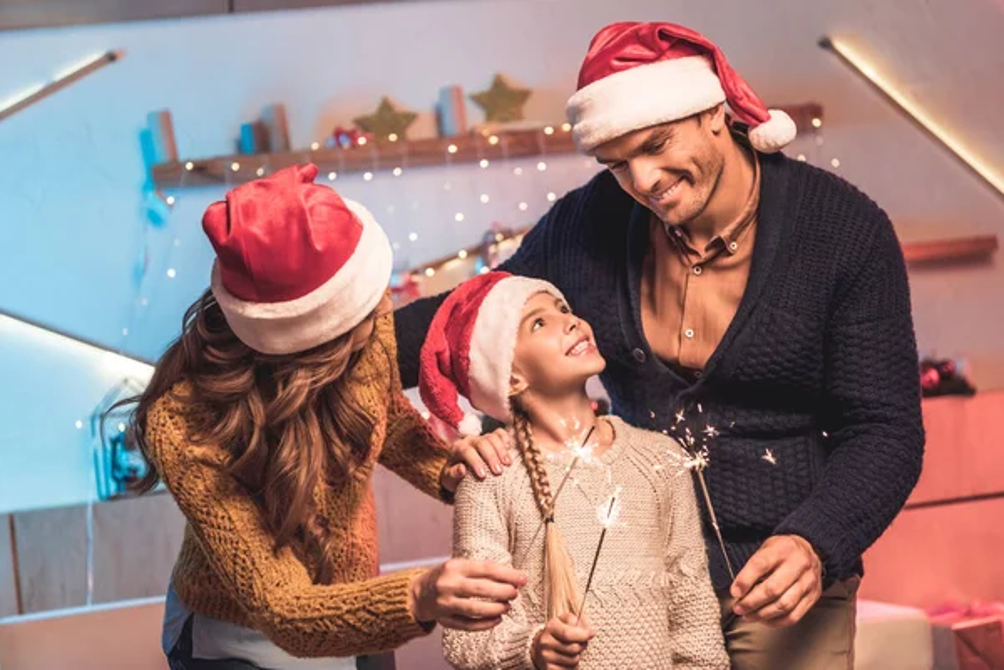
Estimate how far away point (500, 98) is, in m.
4.648
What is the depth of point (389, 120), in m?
4.555
